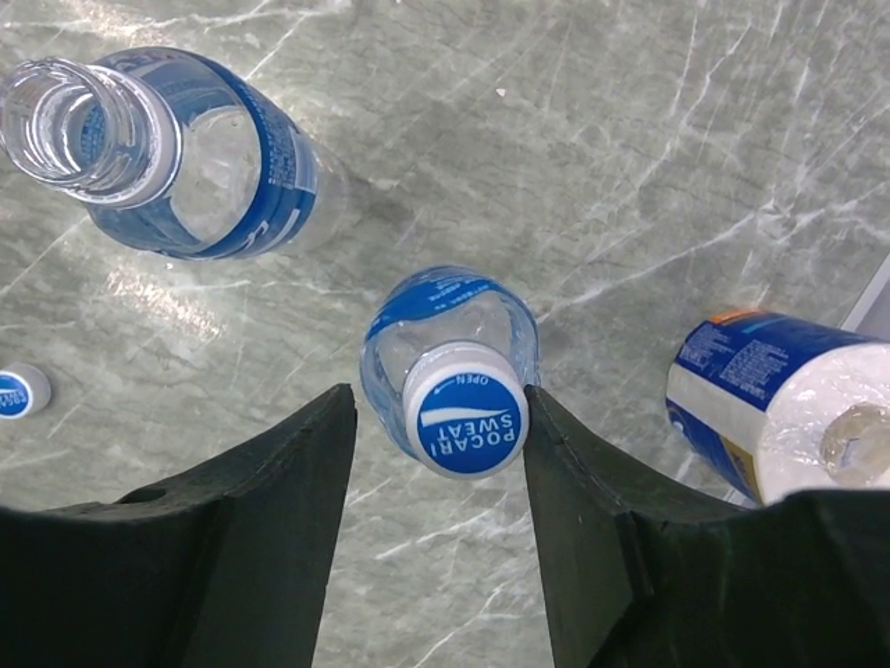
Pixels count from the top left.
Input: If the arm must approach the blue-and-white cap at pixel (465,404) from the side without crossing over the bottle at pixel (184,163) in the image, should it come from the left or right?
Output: Right.
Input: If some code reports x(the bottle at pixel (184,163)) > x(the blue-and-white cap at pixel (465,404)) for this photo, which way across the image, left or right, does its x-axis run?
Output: Left.
